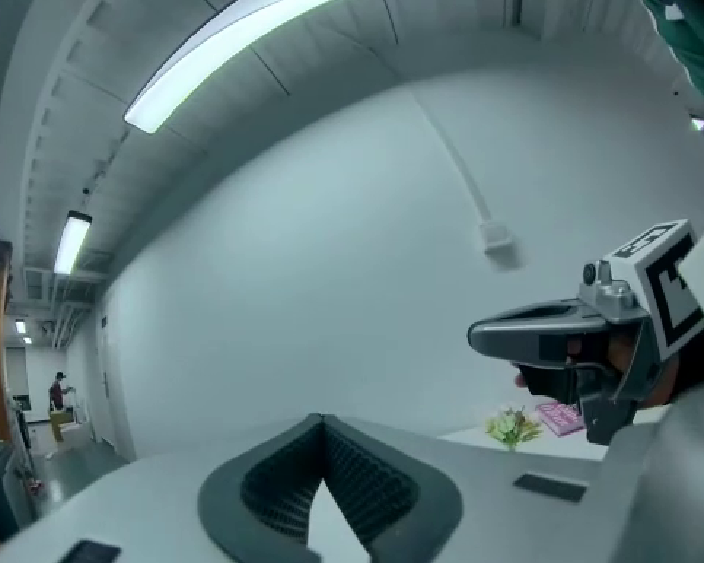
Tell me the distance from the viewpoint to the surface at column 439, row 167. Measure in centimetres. 76.4 cm.
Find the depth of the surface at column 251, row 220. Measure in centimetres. 99.8 cm.
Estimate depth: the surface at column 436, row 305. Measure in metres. 0.693 m.
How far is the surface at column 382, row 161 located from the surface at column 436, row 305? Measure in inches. 23.0 in.
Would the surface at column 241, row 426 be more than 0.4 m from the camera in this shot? Yes.
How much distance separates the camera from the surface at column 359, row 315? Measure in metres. 0.762 m.
